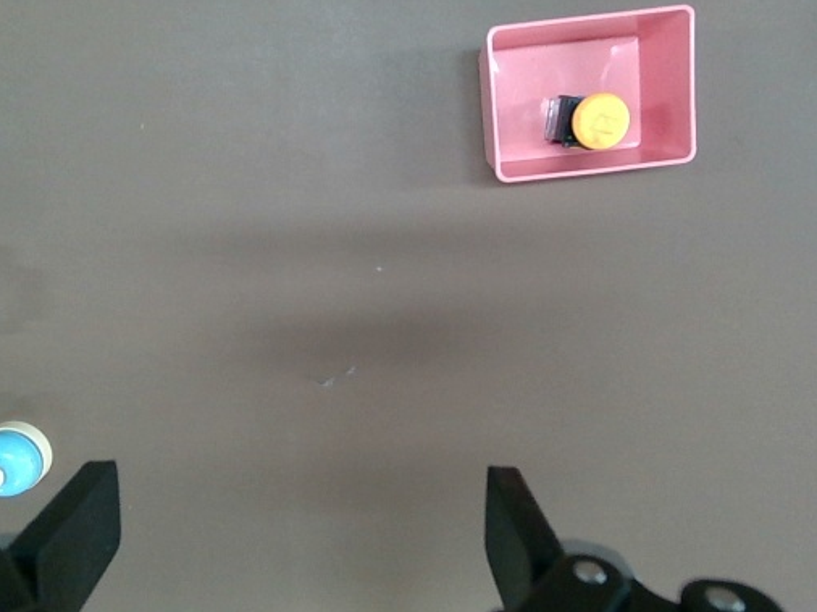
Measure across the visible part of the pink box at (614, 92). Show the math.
Actual span: about 14.9 cm
Edges: (484, 107), (694, 83)
Span in the image = sqrt((694 - 484)^2 + (107 - 83)^2) = 211 px
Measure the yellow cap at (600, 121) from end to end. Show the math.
Actual span: about 3.8 cm
Edges: (600, 92), (600, 149)
Span in the image = 149 - 92 = 57 px
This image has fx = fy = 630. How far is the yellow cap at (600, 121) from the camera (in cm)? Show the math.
Distance = focal length * actual span / span in the image = 630 * 3.8 / 57 = 42.0 cm
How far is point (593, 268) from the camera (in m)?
0.534
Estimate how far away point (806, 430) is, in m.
0.560
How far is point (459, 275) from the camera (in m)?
0.536
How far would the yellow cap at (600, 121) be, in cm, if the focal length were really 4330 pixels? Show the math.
Distance = focal length * actual span / span in the image = 4330 * 3.8 / 57 = 288.7 cm
